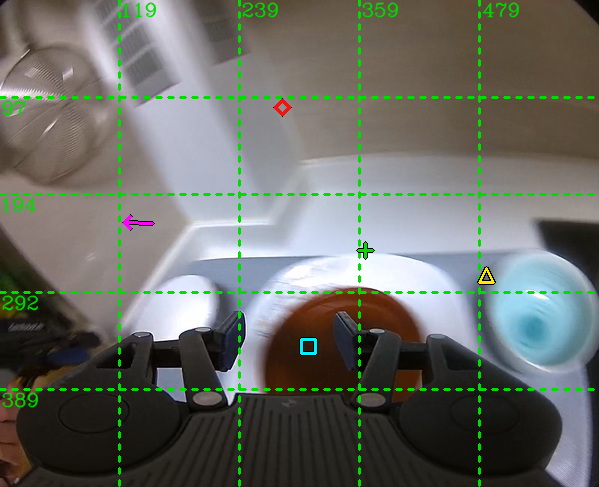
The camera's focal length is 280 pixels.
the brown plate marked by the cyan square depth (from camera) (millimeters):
259
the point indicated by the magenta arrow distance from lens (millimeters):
318
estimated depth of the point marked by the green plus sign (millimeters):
346
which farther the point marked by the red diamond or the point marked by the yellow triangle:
point marked by the red diamond
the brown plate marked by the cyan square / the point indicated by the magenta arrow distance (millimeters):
280
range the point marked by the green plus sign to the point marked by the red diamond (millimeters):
246
